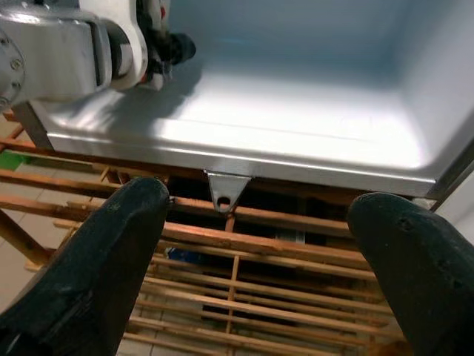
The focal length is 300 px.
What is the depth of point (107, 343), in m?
0.064
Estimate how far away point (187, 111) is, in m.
0.288
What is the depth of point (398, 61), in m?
0.311
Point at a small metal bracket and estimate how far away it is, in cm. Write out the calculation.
Position in the image: (224, 194)
Edges: (222, 212), (228, 175)
Apparent span = sqrt((228 - 222)^2 + (212 - 175)^2) = 37 px
Physical span: about 3.5 cm
Depth = focal length * physical span / apparent span = 300 * 3.5 / 37 = 28.4 cm
